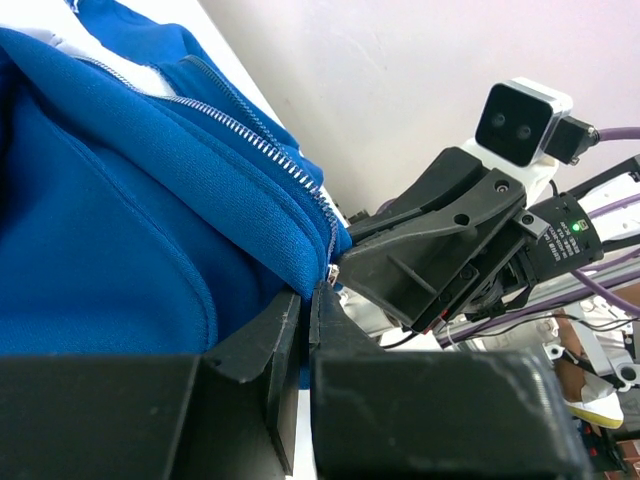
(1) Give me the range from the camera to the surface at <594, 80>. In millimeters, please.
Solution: 593 millimeters
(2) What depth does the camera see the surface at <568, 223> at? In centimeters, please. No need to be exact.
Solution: 27 centimeters
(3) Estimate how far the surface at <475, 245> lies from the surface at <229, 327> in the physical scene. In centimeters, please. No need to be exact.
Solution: 14 centimeters
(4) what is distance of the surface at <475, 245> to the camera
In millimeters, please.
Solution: 213 millimeters
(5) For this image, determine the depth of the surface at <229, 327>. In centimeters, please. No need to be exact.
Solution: 14 centimeters
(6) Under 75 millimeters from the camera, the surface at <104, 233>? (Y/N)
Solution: N
